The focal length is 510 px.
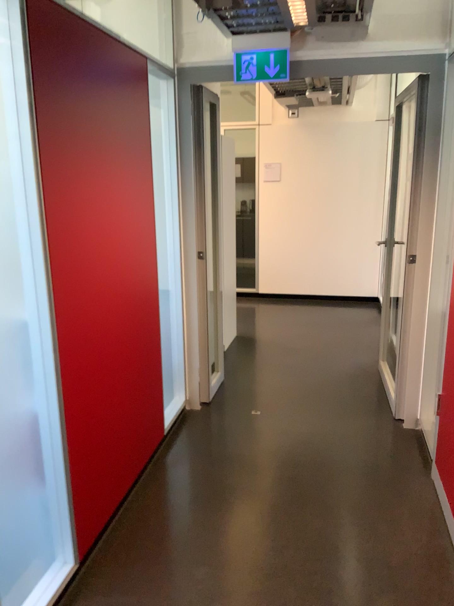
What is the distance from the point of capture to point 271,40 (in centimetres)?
276

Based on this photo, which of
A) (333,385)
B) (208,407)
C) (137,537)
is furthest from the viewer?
(333,385)

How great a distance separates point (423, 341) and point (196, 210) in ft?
5.32

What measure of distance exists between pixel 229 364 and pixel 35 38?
313cm

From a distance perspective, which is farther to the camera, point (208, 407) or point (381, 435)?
point (208, 407)

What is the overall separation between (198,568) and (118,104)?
2.02 metres

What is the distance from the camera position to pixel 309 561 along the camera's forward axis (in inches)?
83.3

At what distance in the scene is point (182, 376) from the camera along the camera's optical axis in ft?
11.4

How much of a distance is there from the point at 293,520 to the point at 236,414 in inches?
44.6

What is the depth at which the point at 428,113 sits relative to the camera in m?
2.80

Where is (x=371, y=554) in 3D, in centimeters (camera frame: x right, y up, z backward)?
(62, -109, -215)

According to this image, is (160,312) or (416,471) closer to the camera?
(416,471)

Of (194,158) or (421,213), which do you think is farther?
(194,158)

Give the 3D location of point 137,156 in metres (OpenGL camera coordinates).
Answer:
(-0.44, 0.69, -2.50)

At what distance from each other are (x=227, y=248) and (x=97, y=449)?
275 cm

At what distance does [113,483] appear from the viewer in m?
2.32

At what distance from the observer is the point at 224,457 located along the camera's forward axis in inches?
115

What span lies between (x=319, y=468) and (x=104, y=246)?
5.46 ft

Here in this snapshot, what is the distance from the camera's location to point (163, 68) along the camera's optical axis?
9.86 ft

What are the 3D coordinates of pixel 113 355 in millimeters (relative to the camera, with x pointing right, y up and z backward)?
(-513, -267, -2307)

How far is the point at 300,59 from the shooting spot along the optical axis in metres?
2.84

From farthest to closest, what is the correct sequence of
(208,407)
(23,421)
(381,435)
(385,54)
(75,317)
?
(208,407), (381,435), (385,54), (75,317), (23,421)

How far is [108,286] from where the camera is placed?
2240 mm
